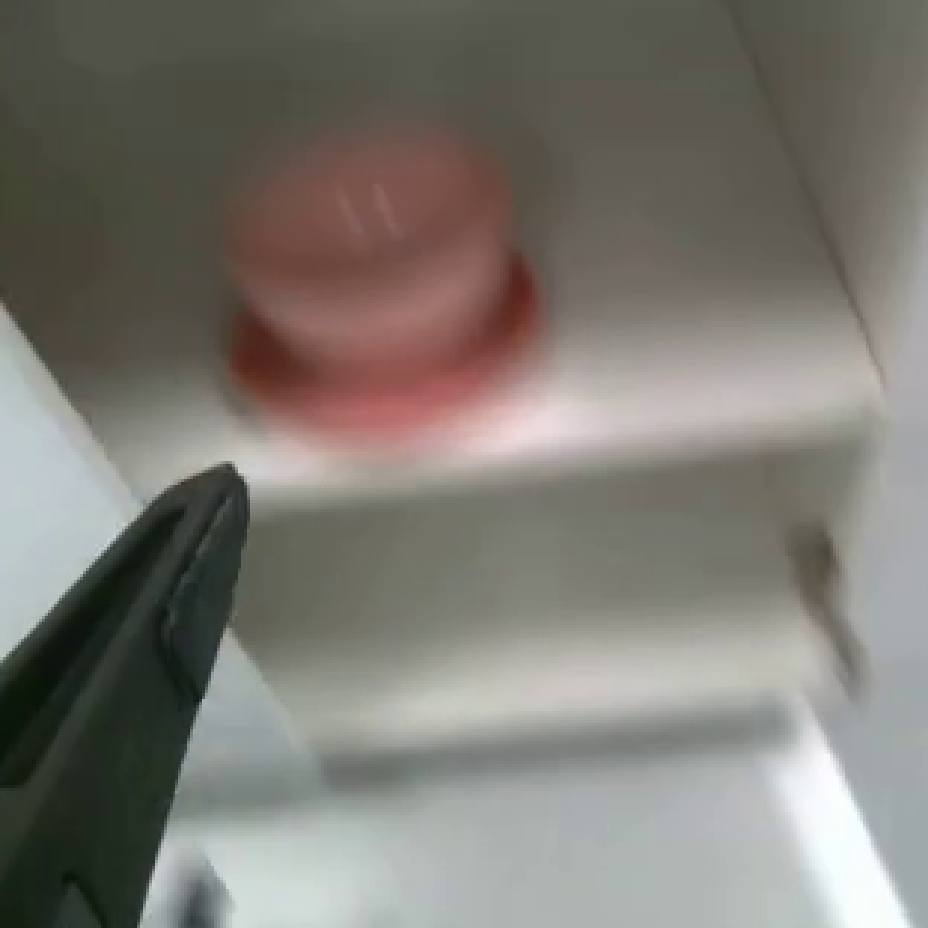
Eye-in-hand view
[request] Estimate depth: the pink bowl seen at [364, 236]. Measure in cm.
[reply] 51 centimetres
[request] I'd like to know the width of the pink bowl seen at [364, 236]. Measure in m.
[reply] 0.14 metres
